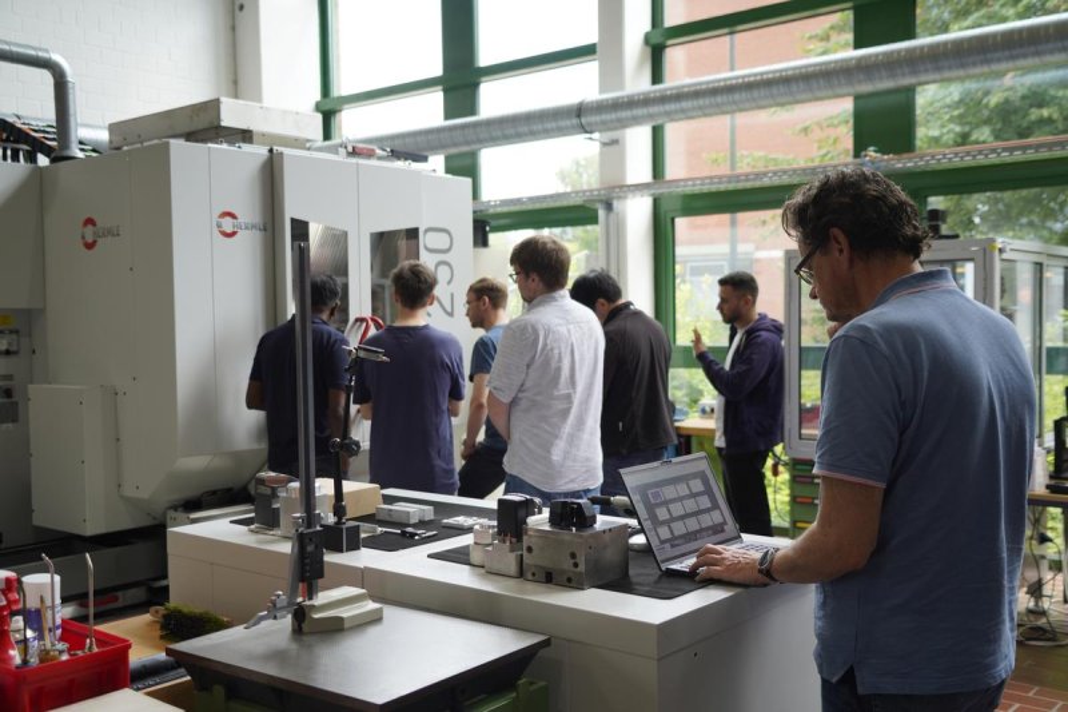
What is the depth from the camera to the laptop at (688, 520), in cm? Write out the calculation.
Edge pixels: (644, 464), (691, 572)
Actual size across the view ≈ 23.4 cm
Size in pixels = √((691 - 644)² + (572 - 464)²) = 118 px
Focal length ≈ 990 px
Depth = focal length · actual size / size in pixels = 990 · 23.4 / 118 = 196.3 cm
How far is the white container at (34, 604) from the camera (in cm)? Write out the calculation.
Edge pixels: (33, 573), (41, 641)
Actual size across the view ≈ 10.8 cm
Size in pixels = √((41 - 33)² + (641 - 573)²) = 68 px
Depth = focal length · actual size / size in pixels = 990 · 10.8 / 68 = 157.2 cm
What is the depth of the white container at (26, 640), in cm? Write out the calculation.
Edge pixels: (20, 614), (30, 665)
Actual size across the view ≈ 7.9 cm
Size in pixels = √((30 - 20)² + (665 - 614)²) = 52 px
Depth = focal length · actual size / size in pixels = 990 · 7.9 / 52 = 150.4 cm
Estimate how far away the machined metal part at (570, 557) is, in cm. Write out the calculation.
Edge pixels: (522, 552), (629, 552)
Actual size across the view ≈ 19.4 cm
Size in pixels = 629 - 522 = 107 px
Depth = focal length · actual size / size in pixels = 990 · 19.4 / 107 = 179.5 cm
